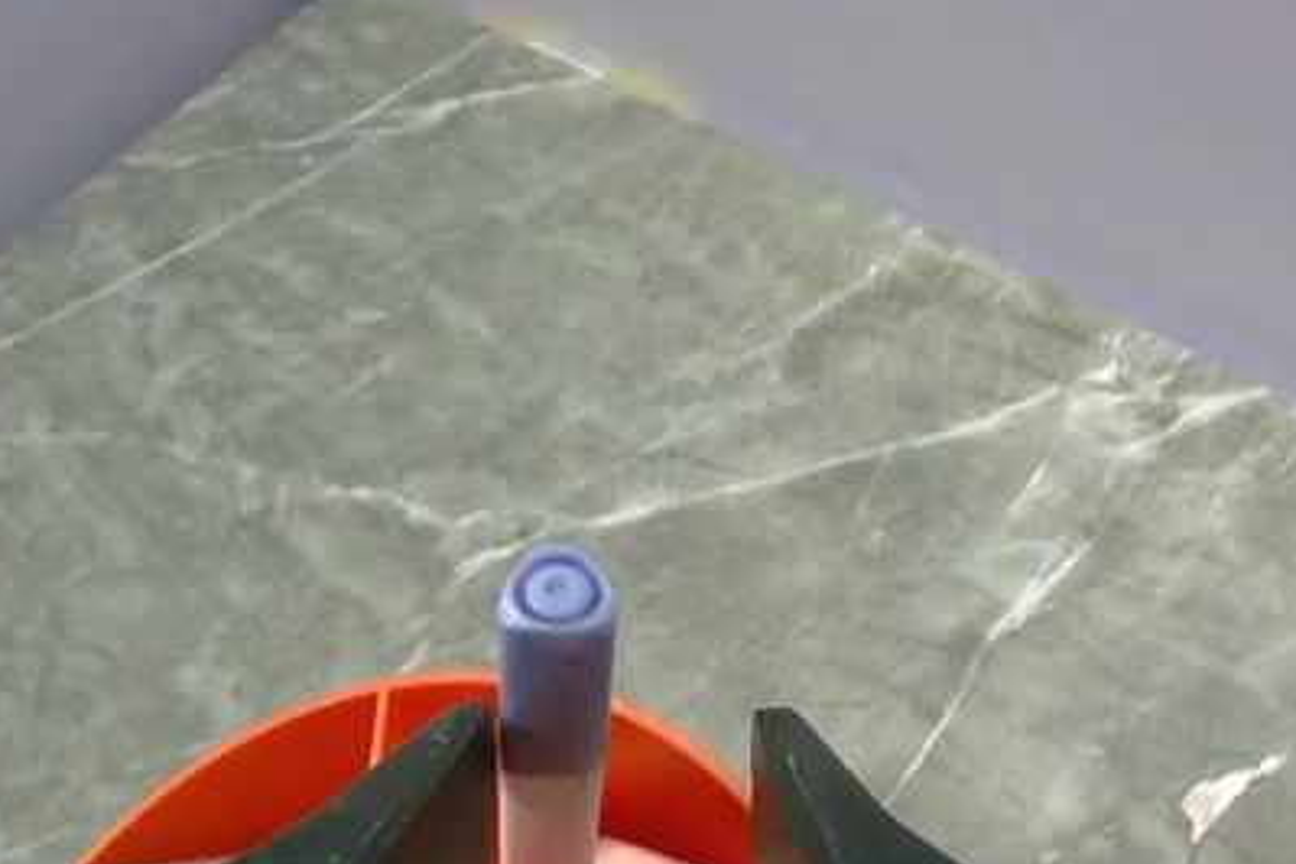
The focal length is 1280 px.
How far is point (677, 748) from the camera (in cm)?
18.2
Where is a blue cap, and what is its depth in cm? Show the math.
Location: (560, 612)
Endpoints: (501, 660), (612, 660)
Apparent size = 612 − 501 = 111 px
Physical size ≈ 1.1 cm
Distance from the camera = focal length × physical size / apparent size = 1280 × 1.1 / 111 = 12.7 cm
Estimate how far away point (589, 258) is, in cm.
40.0
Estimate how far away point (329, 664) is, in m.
0.344
